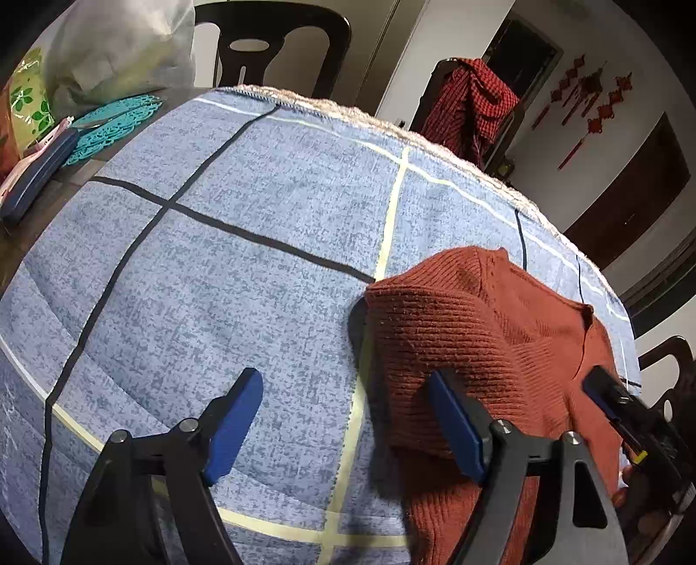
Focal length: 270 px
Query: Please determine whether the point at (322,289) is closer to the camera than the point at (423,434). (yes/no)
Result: No
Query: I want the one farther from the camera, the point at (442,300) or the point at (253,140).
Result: point at (253,140)
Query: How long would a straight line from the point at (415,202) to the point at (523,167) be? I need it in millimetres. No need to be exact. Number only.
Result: 2816
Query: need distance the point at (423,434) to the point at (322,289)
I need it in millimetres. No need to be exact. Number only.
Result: 96
